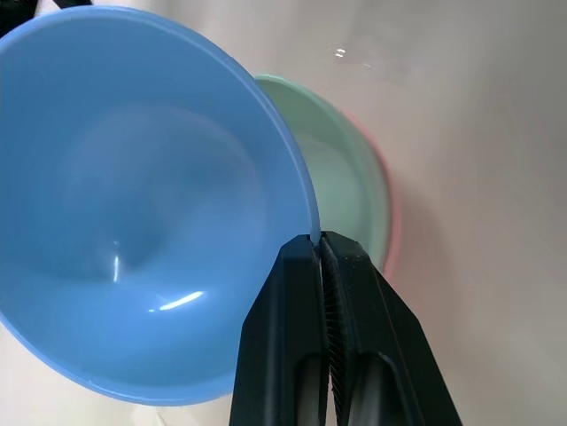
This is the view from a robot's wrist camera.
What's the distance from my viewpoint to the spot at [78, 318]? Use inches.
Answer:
5.5 inches.
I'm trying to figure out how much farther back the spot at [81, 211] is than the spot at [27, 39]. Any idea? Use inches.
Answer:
1.8 inches.
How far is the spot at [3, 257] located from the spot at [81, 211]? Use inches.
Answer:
1.2 inches.
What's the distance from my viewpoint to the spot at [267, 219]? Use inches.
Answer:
5.0 inches.
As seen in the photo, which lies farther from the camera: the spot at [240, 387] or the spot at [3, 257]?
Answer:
The spot at [3, 257].
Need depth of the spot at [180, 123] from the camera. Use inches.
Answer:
5.1 inches.
